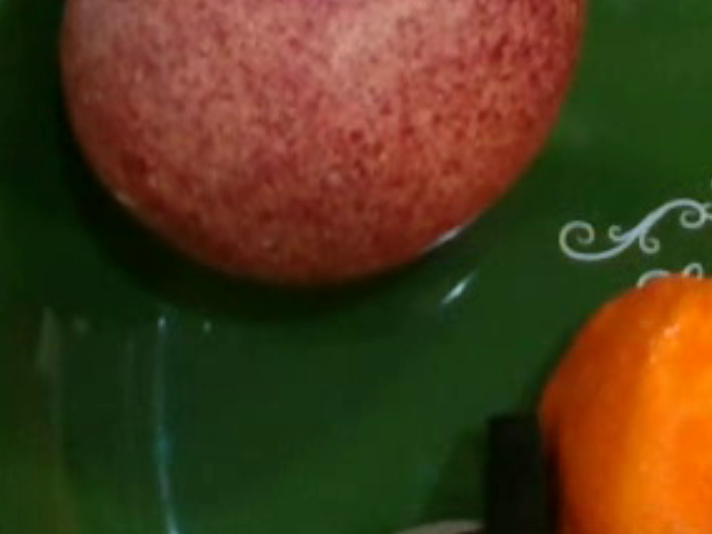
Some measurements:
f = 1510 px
Q1. Guess how far the point at (214, 307) is from the lens. [millimeters] No need to be exact. Digits only.
A1. 216

Q2. How far back from the lens is the point at (505, 234) (millimeters)? No need to be exact. Digits only.
A2. 219

Q3. Compare the depth of the point at (663, 505) and the point at (445, 194); which is closer to the camera?
A3. point at (663, 505)

Q4. Along the viewing direction, how far away is the point at (389, 455) (millimeters)? No need to be exact. Digits only.
A4. 212

Q5. I want to know how far the point at (53, 146) is from the camera. [millimeters] No need to be exact. Digits only.
A5. 205

